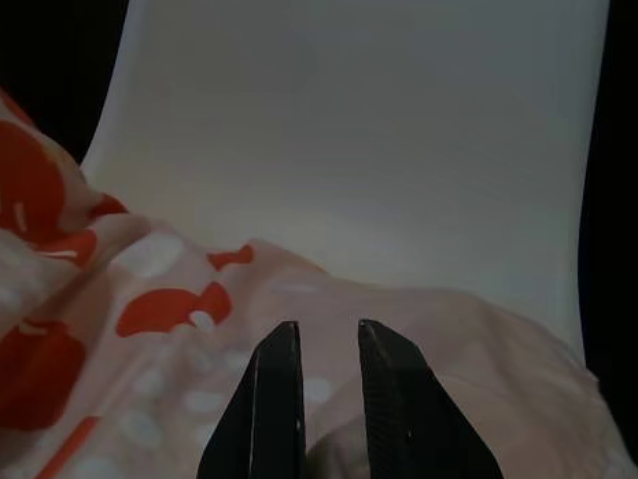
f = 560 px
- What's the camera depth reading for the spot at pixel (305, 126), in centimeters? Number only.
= 43.2
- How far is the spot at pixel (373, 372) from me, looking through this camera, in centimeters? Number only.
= 9.7
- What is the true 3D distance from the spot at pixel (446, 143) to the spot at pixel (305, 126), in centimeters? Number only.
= 10.6
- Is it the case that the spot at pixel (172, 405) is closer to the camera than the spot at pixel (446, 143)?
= yes
